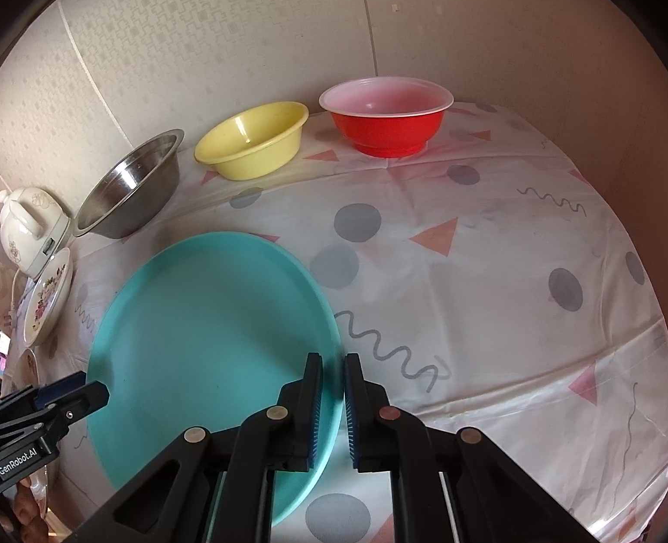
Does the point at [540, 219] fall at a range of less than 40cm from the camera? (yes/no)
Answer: yes
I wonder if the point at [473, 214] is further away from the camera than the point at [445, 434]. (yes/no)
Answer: yes
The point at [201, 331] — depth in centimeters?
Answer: It's roughly 14.7cm from the lens.
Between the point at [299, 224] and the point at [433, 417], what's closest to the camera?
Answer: Looks like the point at [433, 417].
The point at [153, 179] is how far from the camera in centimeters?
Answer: About 19.9cm.
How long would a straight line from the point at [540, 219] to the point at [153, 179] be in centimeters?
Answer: Just about 33.0cm.
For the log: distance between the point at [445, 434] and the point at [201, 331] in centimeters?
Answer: It comes to 14.3cm.
